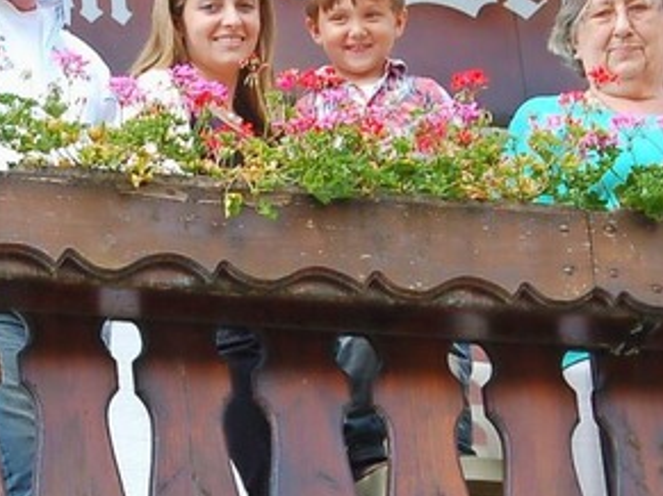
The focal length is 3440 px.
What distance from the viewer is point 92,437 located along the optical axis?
517 cm

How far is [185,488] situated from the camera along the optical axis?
204 inches

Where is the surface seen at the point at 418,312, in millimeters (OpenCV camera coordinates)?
(133, 100, 5289)

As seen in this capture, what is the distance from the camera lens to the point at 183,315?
17.2 feet

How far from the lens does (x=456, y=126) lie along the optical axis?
544 centimetres

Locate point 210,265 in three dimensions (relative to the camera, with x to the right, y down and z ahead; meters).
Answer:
(-0.18, 0.03, 5.17)

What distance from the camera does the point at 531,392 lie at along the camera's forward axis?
211 inches

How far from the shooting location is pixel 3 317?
5.45 meters

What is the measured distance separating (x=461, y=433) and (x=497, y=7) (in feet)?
8.06

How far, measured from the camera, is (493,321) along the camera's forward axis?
5.33 m

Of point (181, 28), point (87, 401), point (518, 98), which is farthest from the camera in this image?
point (518, 98)

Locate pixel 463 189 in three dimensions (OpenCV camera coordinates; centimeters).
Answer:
(21, -9, 535)

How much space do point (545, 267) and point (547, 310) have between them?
0.07m

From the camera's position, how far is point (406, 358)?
5341 mm

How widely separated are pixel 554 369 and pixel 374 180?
1.39ft

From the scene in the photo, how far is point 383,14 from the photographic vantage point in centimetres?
637

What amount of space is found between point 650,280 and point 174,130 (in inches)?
30.5

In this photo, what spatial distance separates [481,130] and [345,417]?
0.52 meters

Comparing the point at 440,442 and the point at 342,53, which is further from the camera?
the point at 342,53

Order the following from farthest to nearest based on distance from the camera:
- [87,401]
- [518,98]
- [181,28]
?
[518,98]
[181,28]
[87,401]

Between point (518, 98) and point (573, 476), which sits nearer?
point (573, 476)

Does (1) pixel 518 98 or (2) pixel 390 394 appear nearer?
(2) pixel 390 394

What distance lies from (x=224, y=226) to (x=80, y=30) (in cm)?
248
